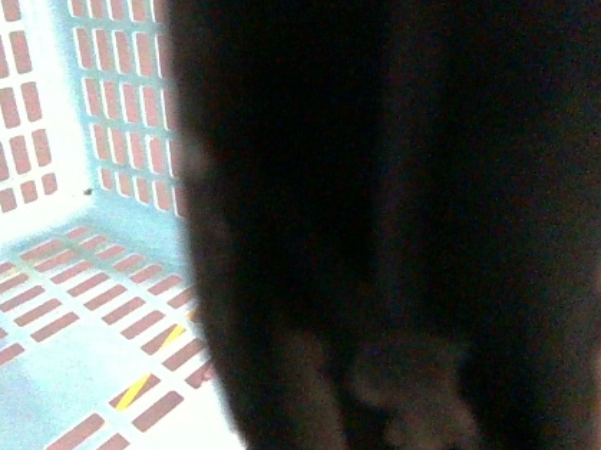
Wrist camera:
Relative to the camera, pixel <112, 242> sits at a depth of 31.2 cm.
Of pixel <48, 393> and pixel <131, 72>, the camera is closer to pixel <48, 393>.
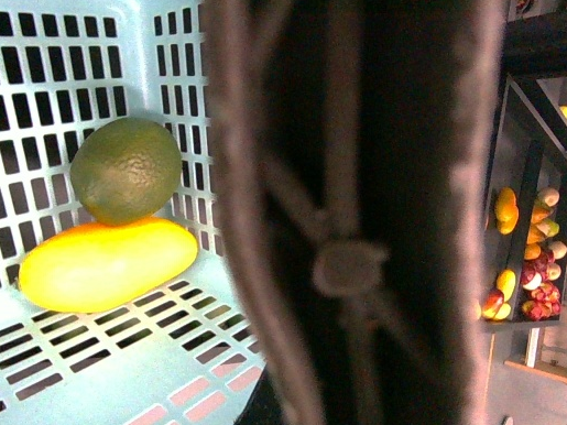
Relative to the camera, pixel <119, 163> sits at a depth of 27.0 cm.
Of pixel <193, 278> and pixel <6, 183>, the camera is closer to pixel <6, 183>.
